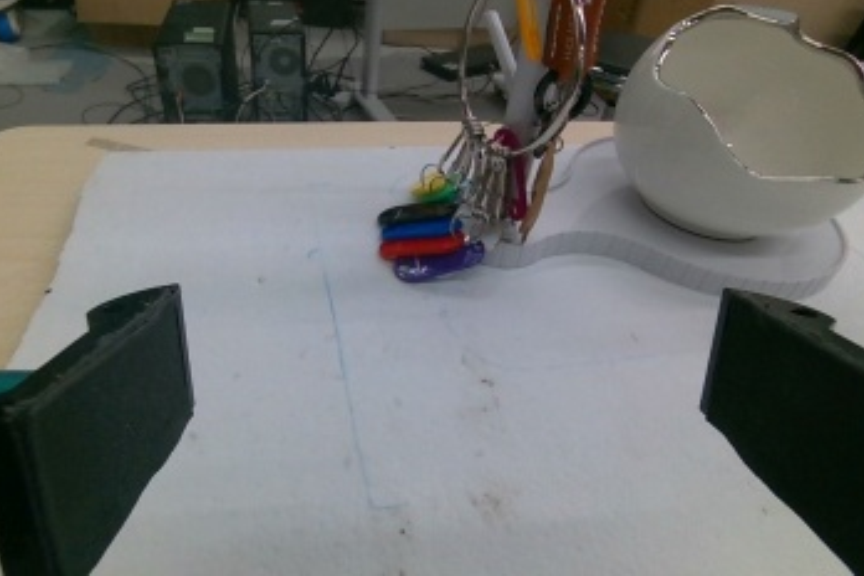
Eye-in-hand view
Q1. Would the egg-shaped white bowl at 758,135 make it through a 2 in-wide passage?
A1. no

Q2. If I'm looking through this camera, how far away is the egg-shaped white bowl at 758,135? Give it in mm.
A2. approx. 338 mm

